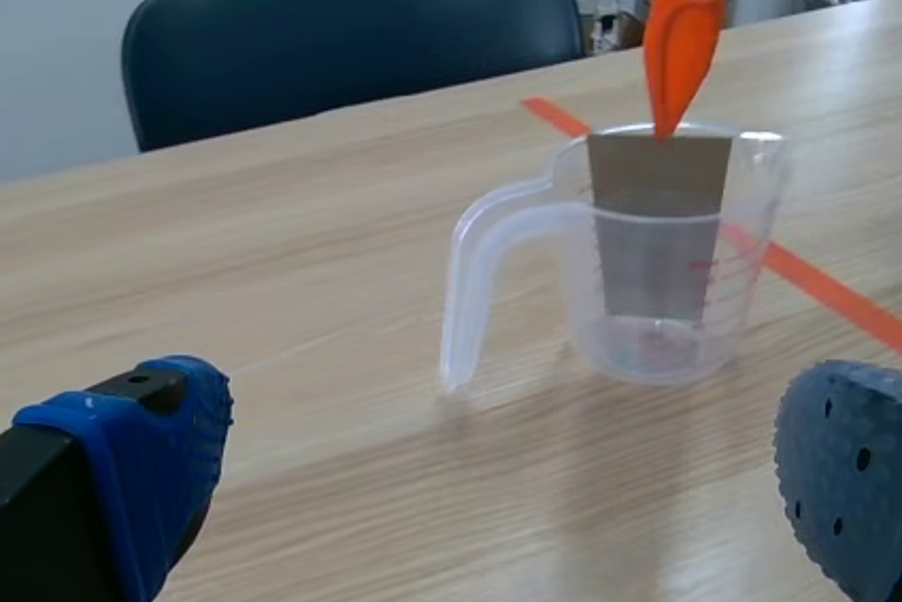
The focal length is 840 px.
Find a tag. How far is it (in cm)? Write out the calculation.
Position in the image: (656, 264)
Opposite edges: (596, 223), (715, 229)
Span in pixels = √((715 − 596)² + (229 − 223)²) = 119 px
Real span ≈ 4.2 cm
Distance from the camera = focal length × real span / span in pixels = 840 × 4.2 / 119 = 29.6 cm
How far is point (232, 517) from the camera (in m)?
0.320
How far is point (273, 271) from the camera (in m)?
0.471
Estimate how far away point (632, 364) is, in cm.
34.9
